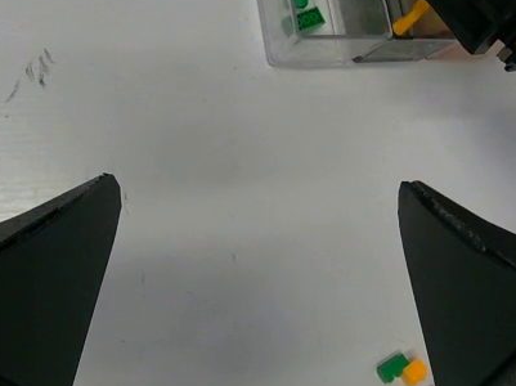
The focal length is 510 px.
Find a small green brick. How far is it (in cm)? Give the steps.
Position in the image: (389, 369)
Opposite edges: (380, 376), (407, 358)
Size in the image = √((407 − 380)² + (376 − 358)²) = 32 px
Actual size ≈ 2.6 cm
Depth = focal length × actual size / size in the image = 510 × 2.6 / 32 = 41.4 cm
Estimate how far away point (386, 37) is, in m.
0.379
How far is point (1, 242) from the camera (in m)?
0.092
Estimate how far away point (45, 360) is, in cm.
10.4
